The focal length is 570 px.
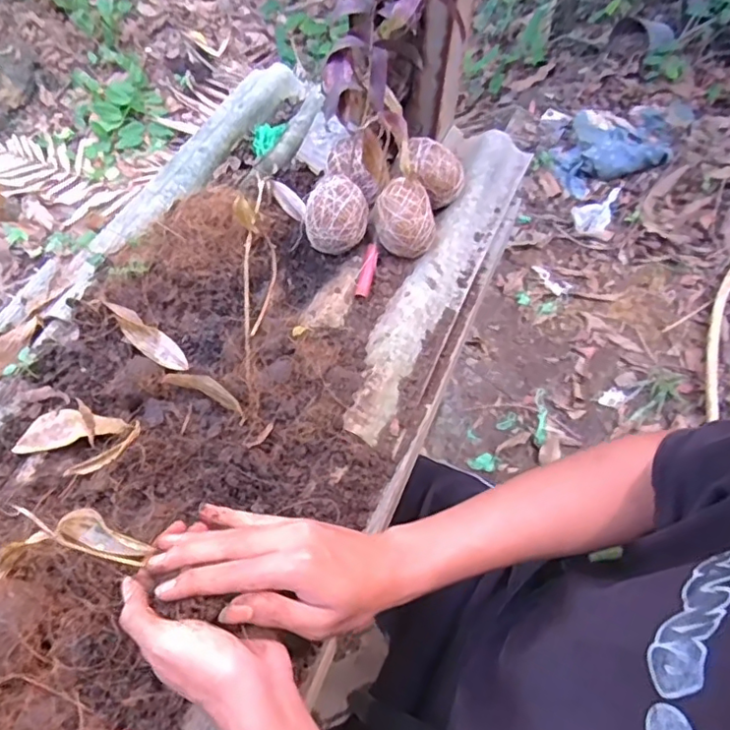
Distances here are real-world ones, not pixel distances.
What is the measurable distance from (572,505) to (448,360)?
0.199m

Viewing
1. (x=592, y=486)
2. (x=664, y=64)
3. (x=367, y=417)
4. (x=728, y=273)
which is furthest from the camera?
(x=664, y=64)

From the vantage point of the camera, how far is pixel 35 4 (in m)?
2.284

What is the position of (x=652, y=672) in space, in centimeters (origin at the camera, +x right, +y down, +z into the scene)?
(14.0, 14.9, 27.9)

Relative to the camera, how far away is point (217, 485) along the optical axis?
0.459m

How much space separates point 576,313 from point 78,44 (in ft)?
7.151

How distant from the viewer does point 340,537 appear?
378 mm

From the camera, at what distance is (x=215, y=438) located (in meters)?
0.478

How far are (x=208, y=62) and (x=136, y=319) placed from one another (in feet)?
7.167

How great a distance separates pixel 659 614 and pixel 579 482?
0.381ft

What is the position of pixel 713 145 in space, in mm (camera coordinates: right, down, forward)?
(961, -606, 1580)

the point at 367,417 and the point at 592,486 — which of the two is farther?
the point at 367,417

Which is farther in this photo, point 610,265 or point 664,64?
point 664,64

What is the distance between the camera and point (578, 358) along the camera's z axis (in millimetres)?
1351

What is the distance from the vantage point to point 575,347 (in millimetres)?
1366

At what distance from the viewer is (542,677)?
362 millimetres

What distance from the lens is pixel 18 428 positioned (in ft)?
1.660

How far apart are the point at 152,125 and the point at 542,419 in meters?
1.780

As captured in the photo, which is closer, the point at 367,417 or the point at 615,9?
the point at 367,417

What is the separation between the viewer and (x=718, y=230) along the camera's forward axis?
152.4 centimetres

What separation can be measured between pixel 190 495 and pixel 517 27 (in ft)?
7.931

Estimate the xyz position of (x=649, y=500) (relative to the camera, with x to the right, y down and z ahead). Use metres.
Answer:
(0.196, 0.093, 0.395)

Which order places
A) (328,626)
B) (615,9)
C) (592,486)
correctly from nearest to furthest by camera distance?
(328,626) → (592,486) → (615,9)
